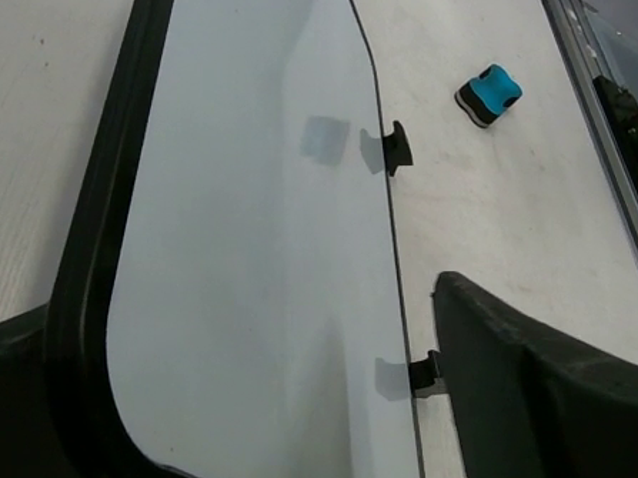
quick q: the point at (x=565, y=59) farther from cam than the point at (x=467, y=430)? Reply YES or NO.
YES
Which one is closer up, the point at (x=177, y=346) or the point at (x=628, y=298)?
the point at (x=177, y=346)
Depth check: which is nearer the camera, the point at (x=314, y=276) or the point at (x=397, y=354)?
the point at (x=314, y=276)
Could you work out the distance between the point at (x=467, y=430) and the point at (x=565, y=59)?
67.3 centimetres
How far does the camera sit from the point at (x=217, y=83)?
12.3 centimetres
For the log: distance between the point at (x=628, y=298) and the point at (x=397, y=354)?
29.9 centimetres
